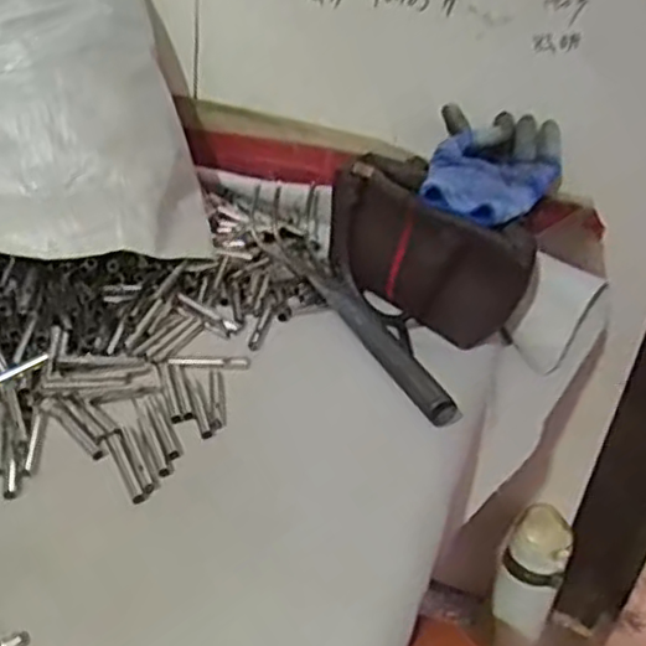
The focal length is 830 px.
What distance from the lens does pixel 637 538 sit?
0.978 meters

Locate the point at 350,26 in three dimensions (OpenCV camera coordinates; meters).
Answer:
(0.025, -0.272, 0.777)

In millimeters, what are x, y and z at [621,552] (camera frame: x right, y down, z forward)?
(349, 269, 985)

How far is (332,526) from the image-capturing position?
1.753 feet

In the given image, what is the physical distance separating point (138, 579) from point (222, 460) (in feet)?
0.370

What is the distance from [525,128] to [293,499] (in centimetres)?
40.6

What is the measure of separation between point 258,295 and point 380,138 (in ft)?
0.638

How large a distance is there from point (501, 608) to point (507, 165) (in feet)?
1.601

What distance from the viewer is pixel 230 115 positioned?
861 mm

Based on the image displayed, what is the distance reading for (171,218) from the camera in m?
0.745

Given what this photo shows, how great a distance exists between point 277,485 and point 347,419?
8.0 centimetres

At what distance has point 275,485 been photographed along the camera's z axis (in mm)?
565

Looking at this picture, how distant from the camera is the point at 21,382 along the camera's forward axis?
627 millimetres

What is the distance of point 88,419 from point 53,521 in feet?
0.310

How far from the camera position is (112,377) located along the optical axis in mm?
651

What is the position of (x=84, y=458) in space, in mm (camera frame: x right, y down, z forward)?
(-169, 96, 581)

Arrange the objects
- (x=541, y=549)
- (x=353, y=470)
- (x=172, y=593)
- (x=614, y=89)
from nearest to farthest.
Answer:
1. (x=172, y=593)
2. (x=353, y=470)
3. (x=614, y=89)
4. (x=541, y=549)

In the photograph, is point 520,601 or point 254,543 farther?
point 520,601

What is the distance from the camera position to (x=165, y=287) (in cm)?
73.9

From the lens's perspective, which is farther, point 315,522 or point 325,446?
point 325,446

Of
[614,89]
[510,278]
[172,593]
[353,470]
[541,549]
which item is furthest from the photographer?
[541,549]

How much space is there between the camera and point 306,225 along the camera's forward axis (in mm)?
866

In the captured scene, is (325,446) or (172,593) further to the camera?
(325,446)
